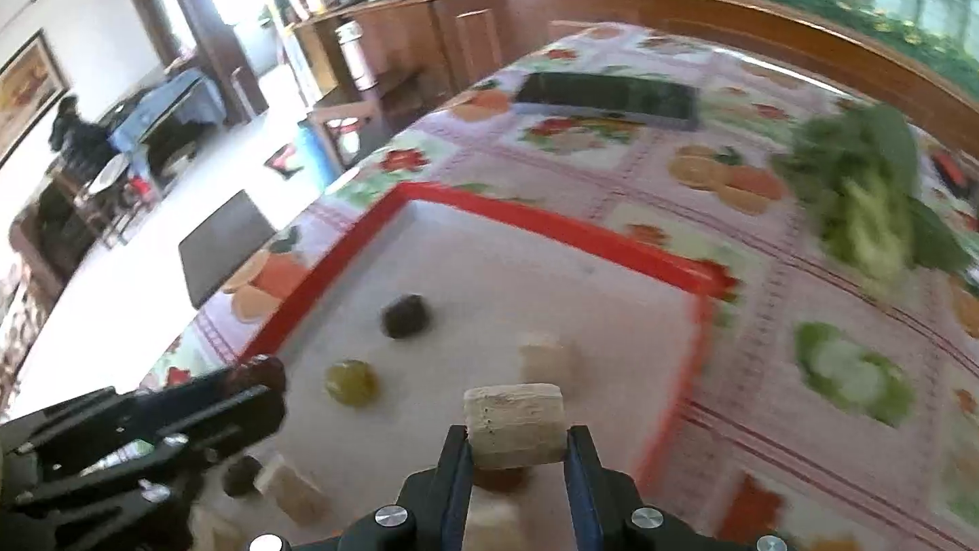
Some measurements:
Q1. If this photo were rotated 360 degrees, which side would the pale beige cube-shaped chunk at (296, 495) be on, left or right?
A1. left

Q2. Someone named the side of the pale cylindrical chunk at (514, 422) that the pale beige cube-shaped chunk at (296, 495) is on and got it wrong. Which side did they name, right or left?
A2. right

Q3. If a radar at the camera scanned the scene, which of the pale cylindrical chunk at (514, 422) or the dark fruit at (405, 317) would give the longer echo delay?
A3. the dark fruit

